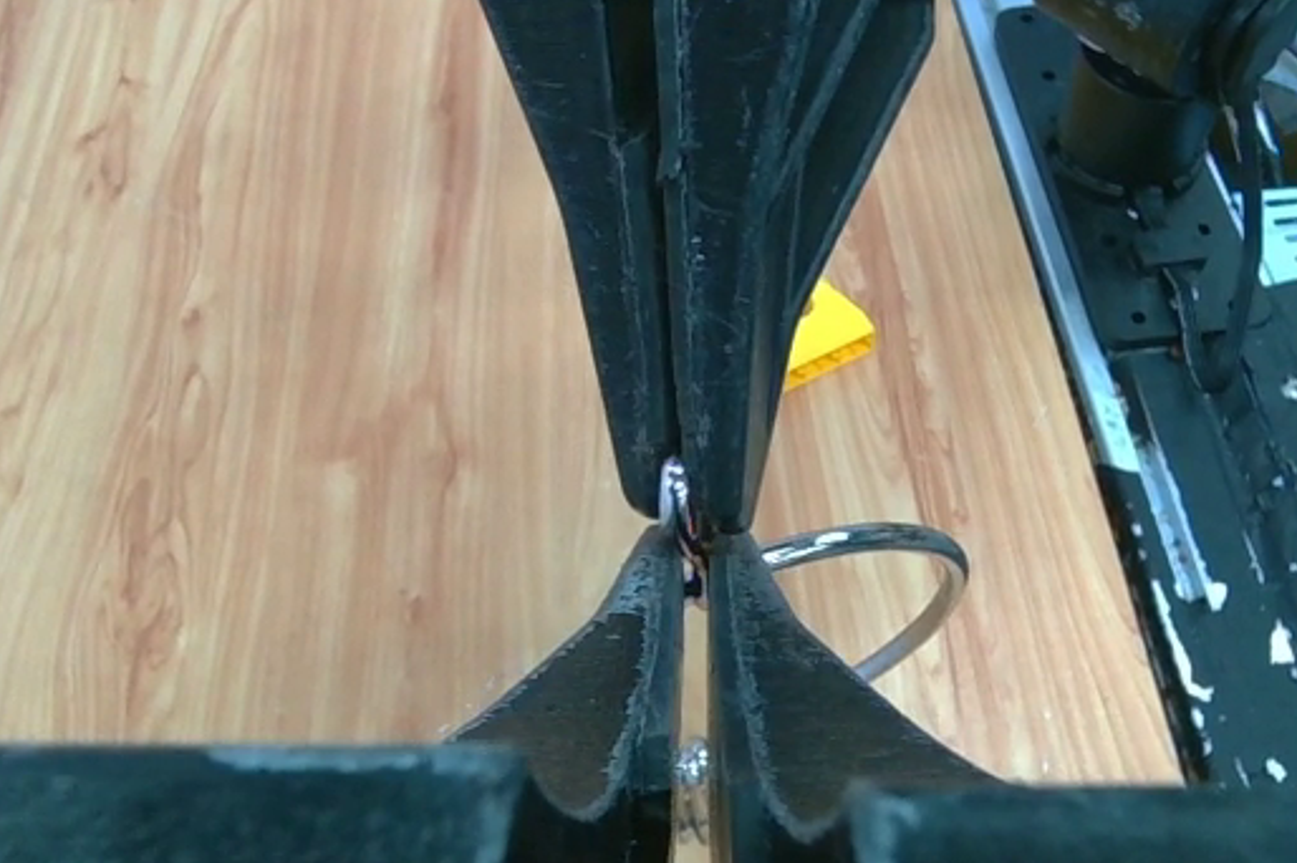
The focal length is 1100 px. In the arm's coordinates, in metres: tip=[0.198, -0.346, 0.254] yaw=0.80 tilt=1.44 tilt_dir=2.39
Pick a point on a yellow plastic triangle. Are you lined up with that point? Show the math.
Yellow plastic triangle: pixel (828, 331)
Where the gripper would land if it went straight down: (698, 549)
Offset right in the image ≈ 0.025 m
Offset up in the image ≈ 0.196 m
Image right, in the arm's axes = (cos(yaw), sin(yaw)) = (cos(0.80), sin(0.80)) = (0.697, 0.717)
Image up, in the arm's axes = (-sin(yaw), cos(yaw)) = (-0.717, 0.697)
Move = offset right · image right + offset up · image up = 0.025 · (0.697, 0.717) + 0.196 · (-0.717, 0.697) = (-0.123, 0.155) m
New position = tip + move = (0.198, -0.346) + (-0.123, 0.155) = (0.075, -0.191) m
Length of the move = √((-0.123)² + 0.155²) = 0.198 m
Lined up (within 0.02 m)? 0.198 ≥ 0.02, so no
